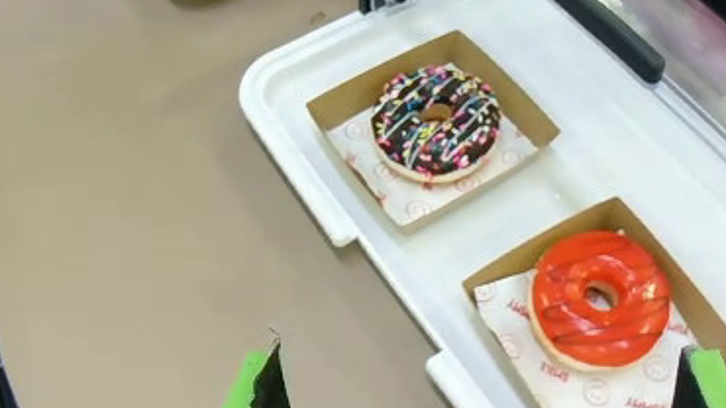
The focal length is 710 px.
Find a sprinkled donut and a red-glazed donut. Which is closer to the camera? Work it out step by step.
Sprinkled donut: at (436, 114), depth ~ 51.1 cm
Red-glazed donut: at (607, 263), depth ~ 44.8 cm
Compare the depths: 44.8 < 51.1
Closer to the camera: red-glazed donut
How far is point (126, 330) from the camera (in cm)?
44.2
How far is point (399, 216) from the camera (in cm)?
49.6
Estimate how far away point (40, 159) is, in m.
0.512
